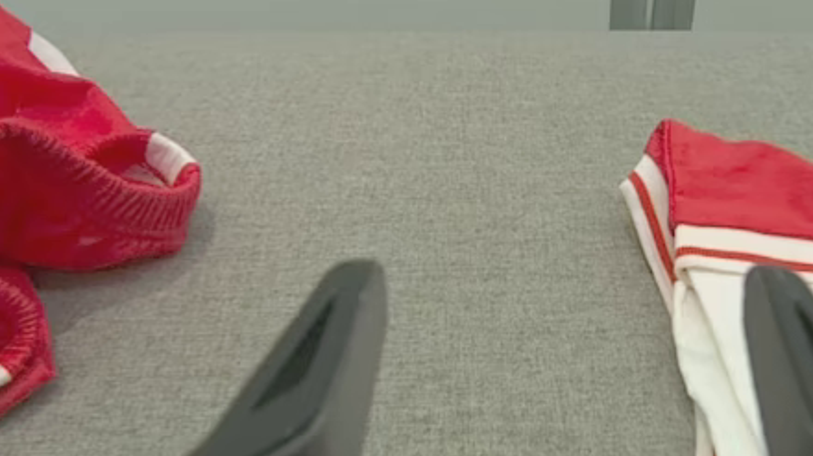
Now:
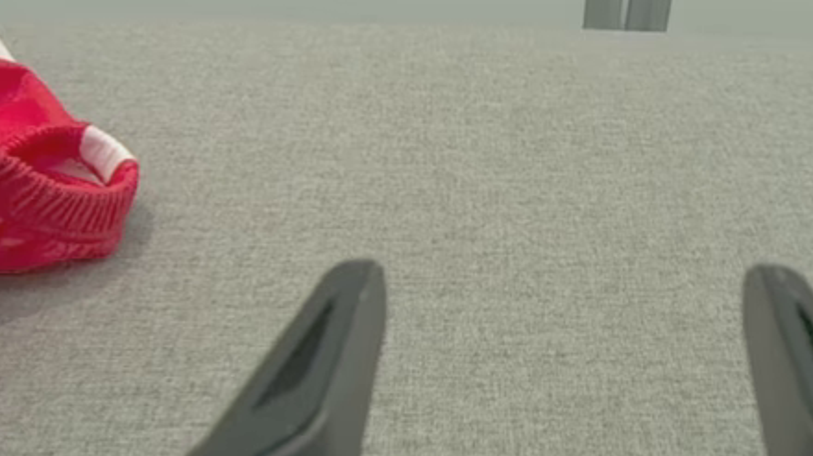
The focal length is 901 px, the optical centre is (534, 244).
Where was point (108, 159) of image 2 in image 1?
[172, 163]
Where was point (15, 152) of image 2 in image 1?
[91, 156]
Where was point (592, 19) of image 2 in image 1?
[618, 19]
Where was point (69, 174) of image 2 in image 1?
[137, 178]
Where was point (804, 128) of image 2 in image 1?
out of view
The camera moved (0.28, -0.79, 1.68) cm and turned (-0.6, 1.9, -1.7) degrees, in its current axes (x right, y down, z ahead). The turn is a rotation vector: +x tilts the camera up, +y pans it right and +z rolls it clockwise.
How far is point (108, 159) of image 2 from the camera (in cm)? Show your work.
In image 1: (172, 163)
Lens distortion: small
Without the rotation = (172, 163) rotated by (0.6, -1.9, 1.7) degrees = (139, 141)
Disparity in x = 139 - 108 = 31 px
Pixels from centre = 139 - 534 = -395 px
Depth = (focal length · move right - pixels from centre · move ahead) / disparity = (901 · 0.28 - (-395) · 1.68) / 31 = (252.28 - (-663.6)) / 31 = 915.88 / 31 = 29.5 cm
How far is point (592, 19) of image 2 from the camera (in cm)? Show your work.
In image 1: (618, 19)
Lens distortion: small
Without the rotation = (618, 19) rotated by (0.6, -1.9, 1.7) degrees = (595, 12)
Disparity in y = 12 - 19 = -7 px, too small to triangulate
Estimated depth ≈ 79.5 cm
